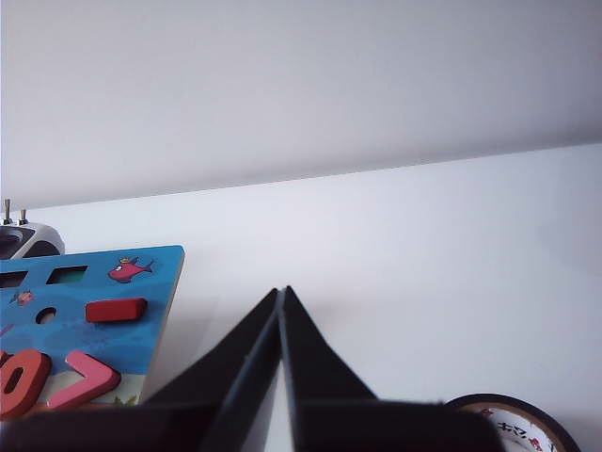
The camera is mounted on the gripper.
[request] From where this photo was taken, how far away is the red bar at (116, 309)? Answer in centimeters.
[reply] Looks like 24.5 centimeters.
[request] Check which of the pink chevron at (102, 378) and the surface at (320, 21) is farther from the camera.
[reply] The surface at (320, 21), I'd say.
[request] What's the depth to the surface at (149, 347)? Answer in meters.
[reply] The depth is 0.234 meters.
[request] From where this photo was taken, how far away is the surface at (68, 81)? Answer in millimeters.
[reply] The surface at (68, 81) sits about 510 millimeters away.
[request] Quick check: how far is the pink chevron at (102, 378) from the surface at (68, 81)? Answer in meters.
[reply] Straight line: 0.425 meters.
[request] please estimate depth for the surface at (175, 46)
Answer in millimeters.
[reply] Approximately 485 millimeters.
